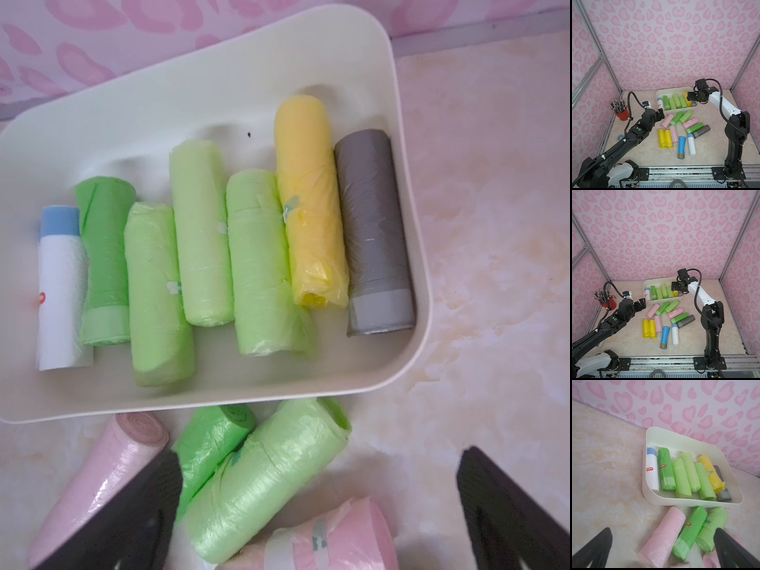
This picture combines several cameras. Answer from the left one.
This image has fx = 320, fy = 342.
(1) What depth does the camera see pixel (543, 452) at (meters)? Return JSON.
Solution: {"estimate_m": 0.214}
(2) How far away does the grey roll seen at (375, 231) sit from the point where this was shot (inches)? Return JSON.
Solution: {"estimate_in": 9.2}
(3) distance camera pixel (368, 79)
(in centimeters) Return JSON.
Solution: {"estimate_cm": 26.5}
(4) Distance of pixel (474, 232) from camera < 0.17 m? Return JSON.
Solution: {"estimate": false}
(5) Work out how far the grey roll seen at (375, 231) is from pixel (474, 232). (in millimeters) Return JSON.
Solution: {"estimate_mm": 89}
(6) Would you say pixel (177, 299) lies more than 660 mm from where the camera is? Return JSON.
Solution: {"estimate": false}
